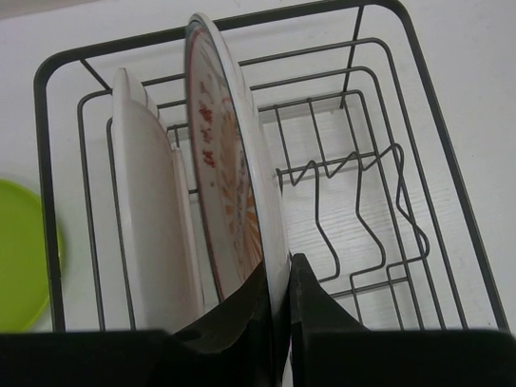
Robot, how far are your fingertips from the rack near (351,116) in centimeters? About 23.8 cm straight-line.
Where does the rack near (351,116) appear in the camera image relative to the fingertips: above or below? The rack near (351,116) appears above the fingertips in the camera image.
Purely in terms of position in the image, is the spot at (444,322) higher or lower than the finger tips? The spot at (444,322) is lower in the image.
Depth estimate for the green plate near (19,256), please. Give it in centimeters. 32.3 cm, roughly.
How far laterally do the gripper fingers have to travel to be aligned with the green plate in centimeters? It's 23.7 cm to the left.
